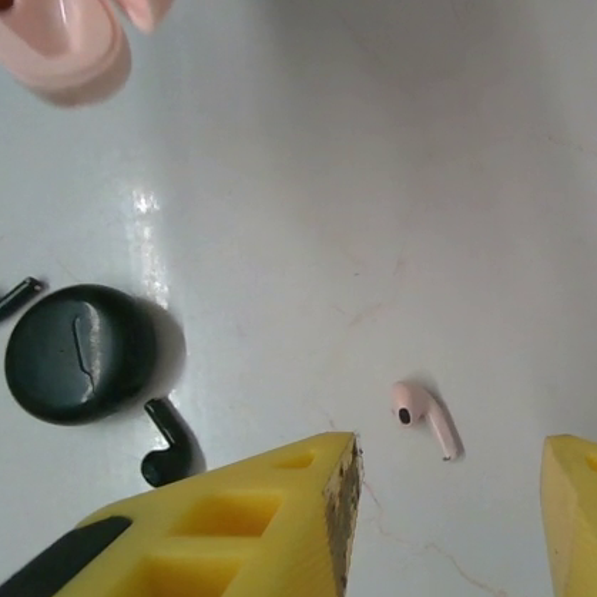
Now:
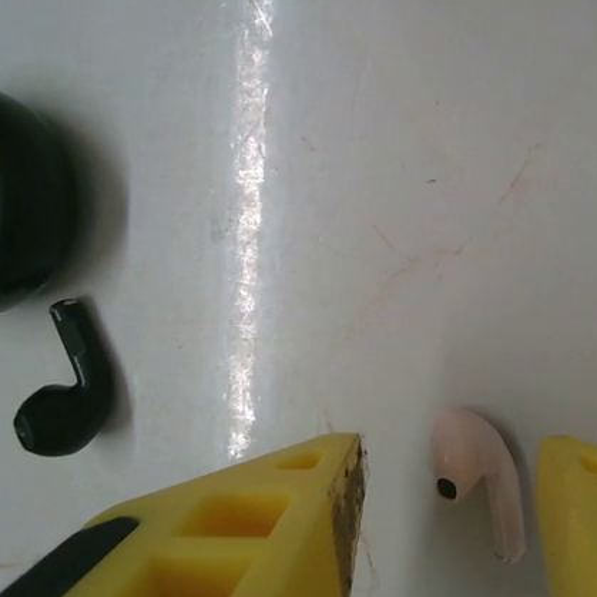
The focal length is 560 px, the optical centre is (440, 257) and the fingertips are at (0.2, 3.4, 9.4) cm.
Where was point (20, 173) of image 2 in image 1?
[129, 323]
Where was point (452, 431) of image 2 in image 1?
[401, 387]
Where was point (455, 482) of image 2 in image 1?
[408, 410]
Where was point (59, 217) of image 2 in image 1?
[148, 346]
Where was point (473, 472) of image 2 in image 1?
[417, 409]
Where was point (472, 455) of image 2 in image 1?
[415, 400]
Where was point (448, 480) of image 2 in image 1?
[404, 409]
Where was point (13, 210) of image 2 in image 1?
[128, 344]
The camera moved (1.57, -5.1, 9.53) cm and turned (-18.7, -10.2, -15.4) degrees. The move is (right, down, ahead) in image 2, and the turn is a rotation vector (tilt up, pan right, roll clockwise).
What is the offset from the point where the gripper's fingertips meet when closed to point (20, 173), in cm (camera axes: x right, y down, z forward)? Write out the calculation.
Match in image 1: (129, 323)
Lens distortion: small
Without the rotation = (129, 323) rotated by (18.7, 10.2, 15.4) degrees = (258, 72)
Shift in x = 258 - 20 = 238 px
Pixels from centre = 258 - 440 = -182 px
Depth = (focal length · move right - pixels from centre · move ahead) / shift = (560 · 1.57 - (-182) · 9.53) / 238 = (879.2 - (-1734.46)) / 238 = 2613.66 / 238 = 11.0 cm
Right of the camera = (x - centre x) · depth / focal length = (20 - 440) · 11.0 / 560 = -8.2 cm
Down from the camera = (y - centre y) · depth / focal length = (173 - 257) · 11.0 / 560 = -1.6 cm
From the fingertips = (right, down, depth) - fingertips = (-8.2, -1.6, 11.0) - (0.2, 3.4, 9.4) = (-8.4, -5.0, 1.6) cm
Between the fingers? no
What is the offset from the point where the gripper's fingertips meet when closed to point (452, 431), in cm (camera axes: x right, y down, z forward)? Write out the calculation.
Match in image 1: (401, 387)
Lens distortion: small
Without the rotation = (401, 387) rotated by (18.7, 10.2, 15.4) degrees = (492, 202)
Shift in y = 202 - 431 = -229 px
Pixels from centre = 202 - 257 = -55 px
Depth = (focal length · move down - pixels from centre · move ahead) / shift = (560 · (-5.1) - (-55) · 9.53) / (-229) = (-2856 - (-524.15)) / (-229) = -2331.85 / (-229) = 10.2 cm
Right of the camera = (x - centre x) · depth / focal length = (452 - 440) · 10.2 / 560 = 0.2 cm
Down from the camera = (y - centre y) · depth / focal length = (431 - 257) · 10.2 / 560 = 3.2 cm
From the fingertips = (right, down, depth) - fingertips = (0.2, 3.2, 10.2) - (0.2, 3.4, 9.4) = (0.0, -0.2, 0.8) cm
Between the fingers? maybe
